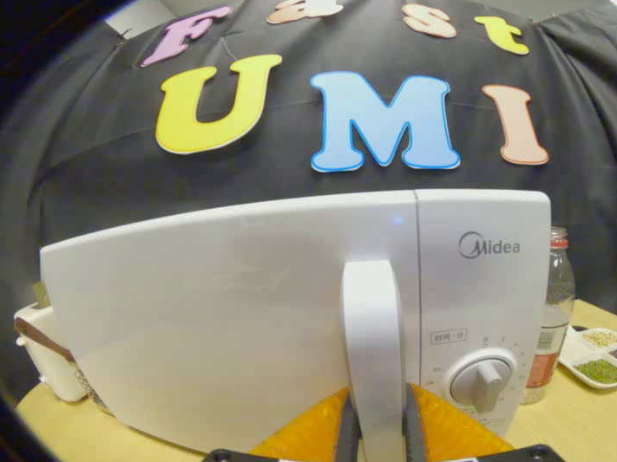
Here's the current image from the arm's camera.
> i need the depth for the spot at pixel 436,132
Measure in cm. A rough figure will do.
59 cm
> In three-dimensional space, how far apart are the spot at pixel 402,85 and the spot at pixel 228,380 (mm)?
766 mm
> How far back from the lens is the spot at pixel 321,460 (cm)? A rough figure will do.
6 cm
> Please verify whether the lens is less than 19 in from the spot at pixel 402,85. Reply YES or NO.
NO
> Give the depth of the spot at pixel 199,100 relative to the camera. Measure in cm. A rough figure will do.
63 cm
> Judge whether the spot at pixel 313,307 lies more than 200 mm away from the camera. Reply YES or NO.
NO
